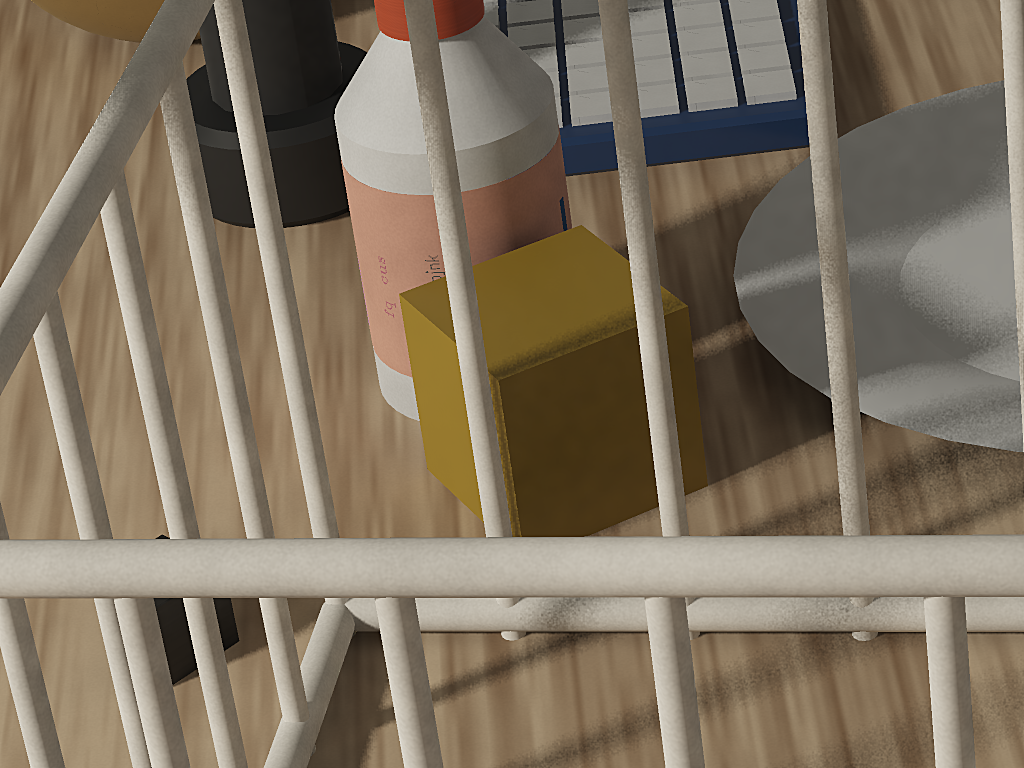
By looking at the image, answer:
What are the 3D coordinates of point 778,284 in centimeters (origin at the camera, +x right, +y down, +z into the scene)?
(7.8, -2.9, 99.3)

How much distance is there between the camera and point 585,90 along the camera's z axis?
110.7cm

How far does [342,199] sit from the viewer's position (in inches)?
42.64

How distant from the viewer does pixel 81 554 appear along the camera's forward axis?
0.571m

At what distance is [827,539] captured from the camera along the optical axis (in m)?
0.546

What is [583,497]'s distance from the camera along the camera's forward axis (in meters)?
0.910

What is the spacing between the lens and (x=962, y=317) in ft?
3.220

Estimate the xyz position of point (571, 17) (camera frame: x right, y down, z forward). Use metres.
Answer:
(0.020, -0.126, 1.156)

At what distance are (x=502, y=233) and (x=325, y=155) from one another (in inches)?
5.79

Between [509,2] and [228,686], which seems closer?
[228,686]

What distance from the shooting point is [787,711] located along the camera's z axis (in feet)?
2.758

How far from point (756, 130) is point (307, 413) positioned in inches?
11.01

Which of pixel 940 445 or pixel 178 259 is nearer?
pixel 940 445

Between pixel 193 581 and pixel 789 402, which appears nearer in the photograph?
pixel 193 581

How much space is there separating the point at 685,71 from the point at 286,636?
13.52 inches

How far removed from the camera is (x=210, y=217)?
2.524 feet

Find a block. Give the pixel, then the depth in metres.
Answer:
(554, 387), 0.890 metres

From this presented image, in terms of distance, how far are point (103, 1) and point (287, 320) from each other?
1.196 feet
